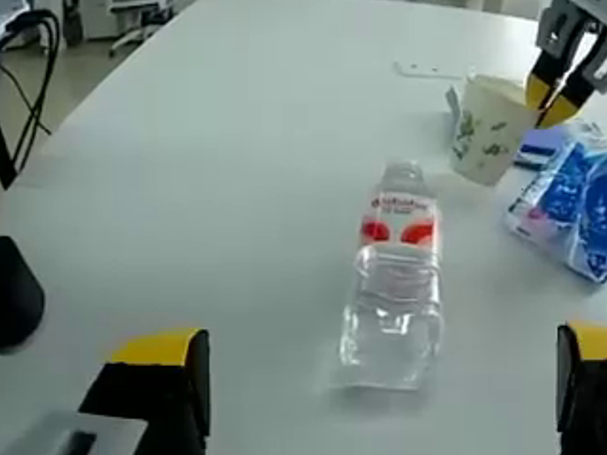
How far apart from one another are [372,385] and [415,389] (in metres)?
0.025

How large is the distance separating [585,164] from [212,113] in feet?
1.325

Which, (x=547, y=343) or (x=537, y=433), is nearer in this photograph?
(x=537, y=433)

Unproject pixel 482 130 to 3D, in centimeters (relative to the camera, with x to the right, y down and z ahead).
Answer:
(14.3, -7.6, 29.3)

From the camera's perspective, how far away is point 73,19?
2.812m

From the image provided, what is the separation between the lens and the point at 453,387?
0.687 ft

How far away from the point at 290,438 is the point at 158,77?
19.84 inches

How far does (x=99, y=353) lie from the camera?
0.223 m

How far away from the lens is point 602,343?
0.082 m

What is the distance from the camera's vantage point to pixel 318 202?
33.4 centimetres

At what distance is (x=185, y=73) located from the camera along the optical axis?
0.536m

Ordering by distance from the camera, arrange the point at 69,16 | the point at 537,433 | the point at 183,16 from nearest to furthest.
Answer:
1. the point at 537,433
2. the point at 183,16
3. the point at 69,16

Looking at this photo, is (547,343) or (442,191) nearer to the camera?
(547,343)

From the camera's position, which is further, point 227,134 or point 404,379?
point 227,134

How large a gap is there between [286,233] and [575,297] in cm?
22.6

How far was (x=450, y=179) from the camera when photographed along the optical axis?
35.9 cm

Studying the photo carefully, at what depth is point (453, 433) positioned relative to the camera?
18.8cm

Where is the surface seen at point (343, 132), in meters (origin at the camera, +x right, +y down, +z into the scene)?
(0.042, -0.102, 0.421)

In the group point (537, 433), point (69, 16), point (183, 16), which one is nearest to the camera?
point (537, 433)

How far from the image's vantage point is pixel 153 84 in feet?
1.675

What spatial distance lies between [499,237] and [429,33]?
617mm

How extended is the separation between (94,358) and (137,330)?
37 mm

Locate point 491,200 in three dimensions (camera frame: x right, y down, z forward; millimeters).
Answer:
(170, -21, 335)
